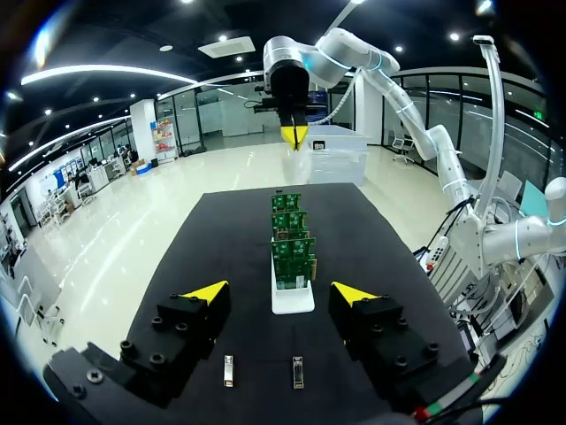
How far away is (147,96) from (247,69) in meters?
3.37

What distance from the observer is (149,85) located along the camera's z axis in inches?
126.79

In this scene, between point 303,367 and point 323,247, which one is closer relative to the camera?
point 303,367

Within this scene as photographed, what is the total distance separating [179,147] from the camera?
202.70 inches

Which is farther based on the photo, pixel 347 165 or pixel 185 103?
pixel 185 103

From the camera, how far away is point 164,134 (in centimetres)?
462.8

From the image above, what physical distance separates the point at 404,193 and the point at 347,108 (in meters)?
3.75

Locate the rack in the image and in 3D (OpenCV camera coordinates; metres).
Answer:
(292, 299), at (0.014, 0.162, 0.333)

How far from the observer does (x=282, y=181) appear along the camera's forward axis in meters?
2.90

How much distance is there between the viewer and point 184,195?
274.4 centimetres

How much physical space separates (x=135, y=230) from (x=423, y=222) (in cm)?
372.0

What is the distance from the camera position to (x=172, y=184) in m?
3.25

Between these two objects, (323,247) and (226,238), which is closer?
(323,247)

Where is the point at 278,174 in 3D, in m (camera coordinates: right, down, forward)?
(-0.117, -0.706, 3.190)

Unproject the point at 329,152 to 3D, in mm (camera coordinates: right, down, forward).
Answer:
(587, -827, 2311)

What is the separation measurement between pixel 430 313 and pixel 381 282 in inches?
5.54

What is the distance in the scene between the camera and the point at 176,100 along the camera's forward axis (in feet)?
14.74

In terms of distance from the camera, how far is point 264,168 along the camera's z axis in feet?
11.51
